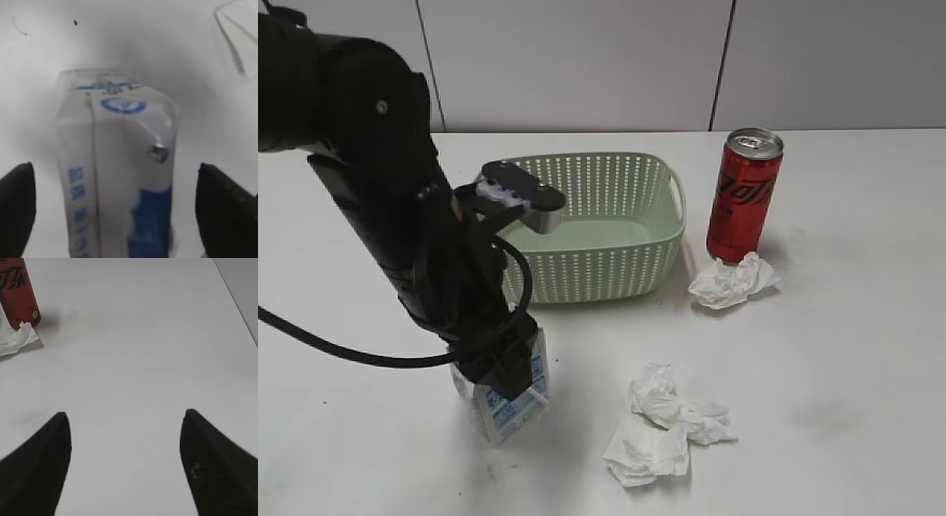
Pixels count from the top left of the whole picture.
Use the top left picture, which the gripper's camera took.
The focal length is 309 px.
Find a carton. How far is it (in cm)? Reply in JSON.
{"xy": [119, 151], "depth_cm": 8.7}
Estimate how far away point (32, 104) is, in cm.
18.8
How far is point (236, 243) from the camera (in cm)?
8.6
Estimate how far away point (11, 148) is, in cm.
19.1
